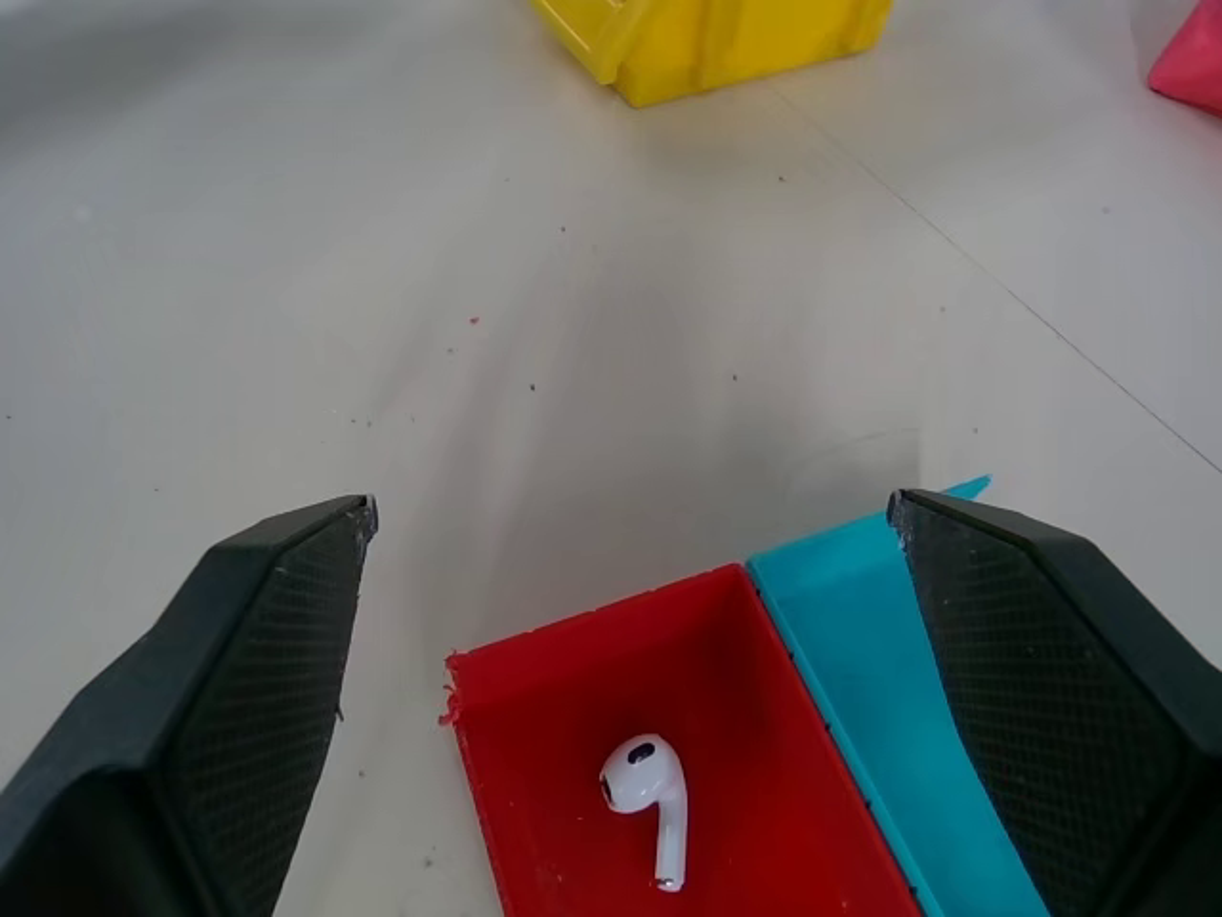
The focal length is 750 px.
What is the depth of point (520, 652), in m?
0.182
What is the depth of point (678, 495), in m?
0.244
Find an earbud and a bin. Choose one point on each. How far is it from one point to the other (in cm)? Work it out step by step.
Earbud: at (642, 772), depth ≈ 17.6 cm
Bin: at (655, 48), depth ≈ 33.0 cm
Gap across the image ≈ 25.7 cm
Depth gap = 33.0 - 17.6 = 15.4 cm
Straight-line distance = √(gap across the image² + depth gap²) = √(25.7² + 15.4²) = 30.0 cm
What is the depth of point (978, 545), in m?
0.081
